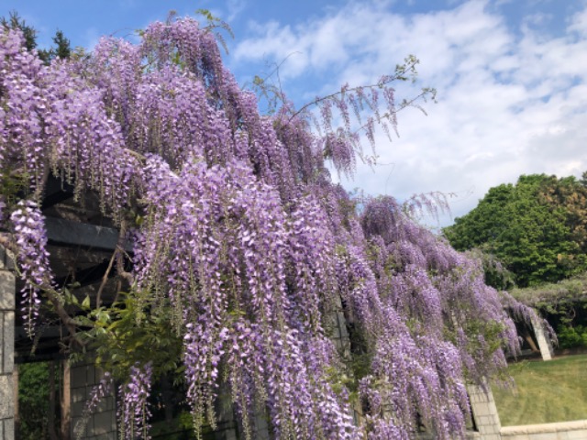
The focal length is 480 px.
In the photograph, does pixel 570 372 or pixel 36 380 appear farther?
pixel 570 372

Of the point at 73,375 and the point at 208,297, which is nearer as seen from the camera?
the point at 208,297

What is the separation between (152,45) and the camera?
15.4 feet

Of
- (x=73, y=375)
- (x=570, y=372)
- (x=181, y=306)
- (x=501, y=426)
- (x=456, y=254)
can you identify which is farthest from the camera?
(x=570, y=372)

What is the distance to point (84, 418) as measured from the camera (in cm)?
399

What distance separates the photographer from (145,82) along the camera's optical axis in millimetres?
4215

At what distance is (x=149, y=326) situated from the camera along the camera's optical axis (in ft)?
11.5

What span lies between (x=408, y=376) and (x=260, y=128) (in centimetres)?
336

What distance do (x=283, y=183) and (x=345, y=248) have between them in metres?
1.03

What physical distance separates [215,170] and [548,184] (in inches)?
1083

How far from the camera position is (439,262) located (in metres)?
8.83

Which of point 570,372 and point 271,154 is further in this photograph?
point 570,372

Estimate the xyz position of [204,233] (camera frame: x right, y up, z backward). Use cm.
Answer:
(-60, -9, -320)

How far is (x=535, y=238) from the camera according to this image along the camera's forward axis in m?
25.1

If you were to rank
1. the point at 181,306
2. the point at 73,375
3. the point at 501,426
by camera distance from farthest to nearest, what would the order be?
the point at 501,426 → the point at 73,375 → the point at 181,306

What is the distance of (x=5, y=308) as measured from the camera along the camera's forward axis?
297 centimetres

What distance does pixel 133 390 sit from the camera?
3418 millimetres

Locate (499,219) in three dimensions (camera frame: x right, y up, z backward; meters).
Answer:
(11.52, 0.03, -26.80)

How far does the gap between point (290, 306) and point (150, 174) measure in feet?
4.86

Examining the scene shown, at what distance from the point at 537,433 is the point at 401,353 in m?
6.10

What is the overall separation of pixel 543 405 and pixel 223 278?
13.4 meters

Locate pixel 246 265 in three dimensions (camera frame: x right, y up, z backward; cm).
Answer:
(-32, -31, -328)

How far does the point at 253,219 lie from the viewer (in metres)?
3.28
